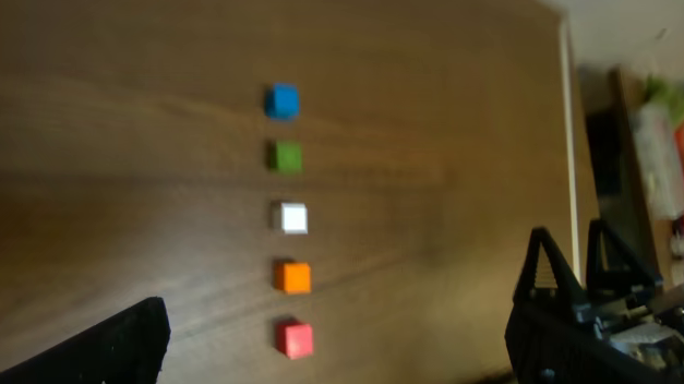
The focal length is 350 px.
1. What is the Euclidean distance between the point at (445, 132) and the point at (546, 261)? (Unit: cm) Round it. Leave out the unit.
27
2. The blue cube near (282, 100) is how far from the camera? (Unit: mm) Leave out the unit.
364
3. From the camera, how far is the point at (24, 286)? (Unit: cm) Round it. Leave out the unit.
24
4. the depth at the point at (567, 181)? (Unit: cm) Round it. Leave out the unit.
78
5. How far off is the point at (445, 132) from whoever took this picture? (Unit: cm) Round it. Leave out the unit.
56
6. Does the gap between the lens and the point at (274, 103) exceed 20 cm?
yes
